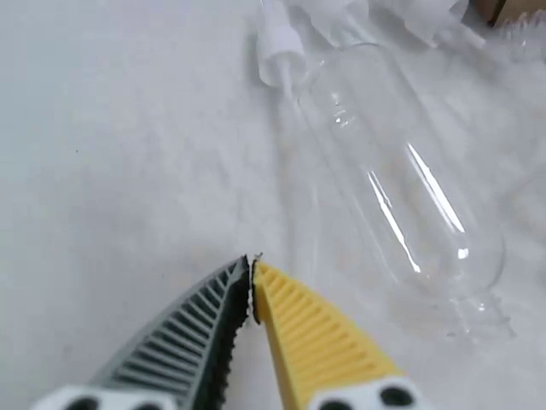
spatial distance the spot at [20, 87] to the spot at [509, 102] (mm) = 272
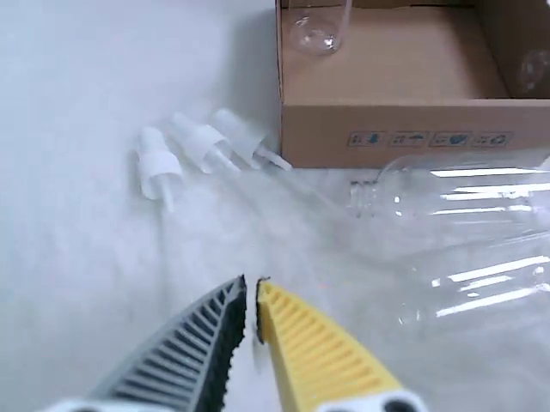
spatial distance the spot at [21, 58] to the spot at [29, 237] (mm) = 170
